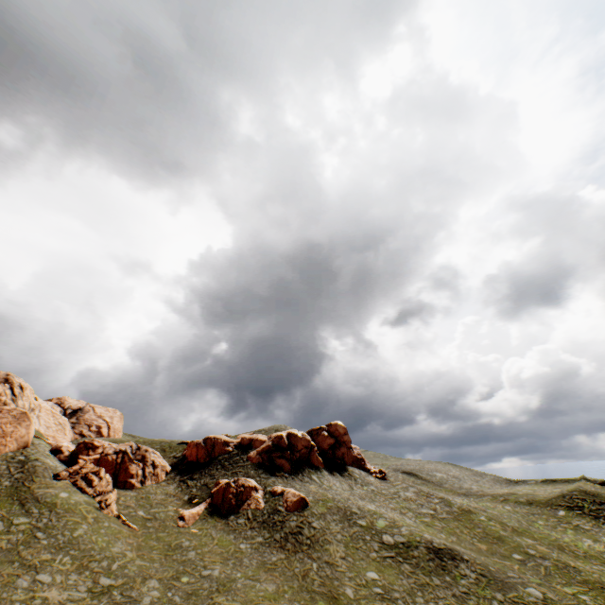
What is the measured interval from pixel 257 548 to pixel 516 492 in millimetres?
54591

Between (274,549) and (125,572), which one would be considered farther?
(274,549)

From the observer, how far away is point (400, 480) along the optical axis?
2047 inches

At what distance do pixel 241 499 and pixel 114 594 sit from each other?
16.2m

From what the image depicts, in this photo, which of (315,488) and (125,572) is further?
(315,488)

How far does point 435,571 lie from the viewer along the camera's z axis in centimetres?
2880

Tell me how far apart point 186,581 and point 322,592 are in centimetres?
1109

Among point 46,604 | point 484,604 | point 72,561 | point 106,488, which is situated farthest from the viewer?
point 106,488

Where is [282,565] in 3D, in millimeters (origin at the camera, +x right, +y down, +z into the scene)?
(-1849, 23947, 27516)

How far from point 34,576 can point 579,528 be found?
6097cm

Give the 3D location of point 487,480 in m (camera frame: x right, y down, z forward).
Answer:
(44.52, 42.93, 72.88)

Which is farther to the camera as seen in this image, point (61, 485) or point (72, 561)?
point (61, 485)

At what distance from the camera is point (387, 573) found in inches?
1099

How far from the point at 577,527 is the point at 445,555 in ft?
86.5

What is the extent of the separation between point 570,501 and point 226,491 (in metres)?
53.1

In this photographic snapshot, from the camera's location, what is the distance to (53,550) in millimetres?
23750

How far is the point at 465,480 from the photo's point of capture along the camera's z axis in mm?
68938

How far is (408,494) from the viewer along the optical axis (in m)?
46.6

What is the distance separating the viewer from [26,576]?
20938mm

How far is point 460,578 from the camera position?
92.4 ft

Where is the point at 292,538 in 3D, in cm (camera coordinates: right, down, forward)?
(-102, 2429, 3116)

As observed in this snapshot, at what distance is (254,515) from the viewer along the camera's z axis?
34.5m

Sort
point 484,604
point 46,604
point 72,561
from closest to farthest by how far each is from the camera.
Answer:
point 46,604 < point 72,561 < point 484,604
